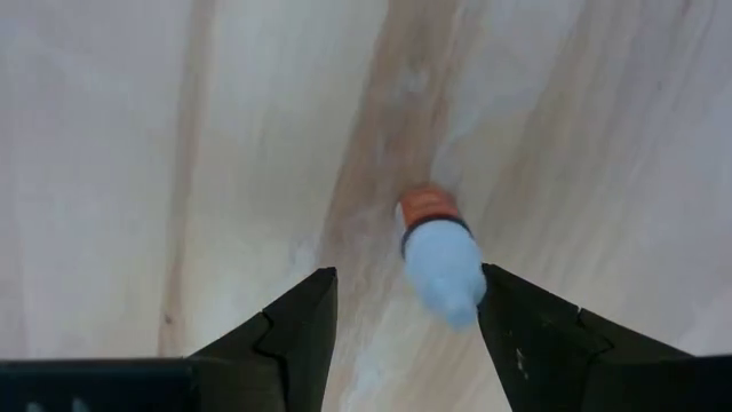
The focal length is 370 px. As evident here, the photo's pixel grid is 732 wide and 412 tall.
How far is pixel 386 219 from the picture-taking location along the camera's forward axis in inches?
4.46

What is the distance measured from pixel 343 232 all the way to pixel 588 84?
0.080 meters

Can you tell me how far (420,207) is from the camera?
0.098 metres

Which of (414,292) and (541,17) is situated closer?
(541,17)

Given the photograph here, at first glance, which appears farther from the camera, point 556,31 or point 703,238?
point 703,238

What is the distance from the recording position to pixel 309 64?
0.313ft

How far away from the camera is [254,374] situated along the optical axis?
1.95 inches

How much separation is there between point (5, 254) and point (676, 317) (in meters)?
0.227

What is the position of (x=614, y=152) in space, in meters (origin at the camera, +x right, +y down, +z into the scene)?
(0.071, -0.016, 0.106)

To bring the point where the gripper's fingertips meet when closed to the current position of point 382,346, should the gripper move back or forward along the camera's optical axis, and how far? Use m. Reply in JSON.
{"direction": "forward", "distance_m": 0.024}

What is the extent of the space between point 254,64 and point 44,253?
0.093 m

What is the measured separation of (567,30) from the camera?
0.093 m

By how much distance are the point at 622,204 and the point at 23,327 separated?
0.204m

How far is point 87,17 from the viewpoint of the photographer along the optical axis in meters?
0.090

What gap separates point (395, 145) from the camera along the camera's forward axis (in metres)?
0.104

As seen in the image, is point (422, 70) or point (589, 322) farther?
point (422, 70)

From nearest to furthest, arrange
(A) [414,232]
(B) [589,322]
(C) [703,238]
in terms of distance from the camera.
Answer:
(B) [589,322], (A) [414,232], (C) [703,238]

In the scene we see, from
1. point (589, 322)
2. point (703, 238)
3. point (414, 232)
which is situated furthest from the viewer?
point (703, 238)

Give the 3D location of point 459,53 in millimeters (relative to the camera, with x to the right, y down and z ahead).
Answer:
(23, -40, 95)

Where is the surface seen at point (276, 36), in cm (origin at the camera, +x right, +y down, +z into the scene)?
(-2.3, -4.4, 9.3)

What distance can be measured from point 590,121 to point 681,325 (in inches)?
3.48

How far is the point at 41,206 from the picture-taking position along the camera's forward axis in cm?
11.0

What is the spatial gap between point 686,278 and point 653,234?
2.4 centimetres

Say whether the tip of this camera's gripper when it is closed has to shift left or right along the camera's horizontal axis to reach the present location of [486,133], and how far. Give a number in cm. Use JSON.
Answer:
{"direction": "right", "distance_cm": 2.3}

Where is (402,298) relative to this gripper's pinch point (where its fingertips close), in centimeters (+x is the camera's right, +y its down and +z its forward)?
(0.1, 1.1, 1.6)

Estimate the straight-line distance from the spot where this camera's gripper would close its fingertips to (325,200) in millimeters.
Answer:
32

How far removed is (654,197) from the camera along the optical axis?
0.366 ft
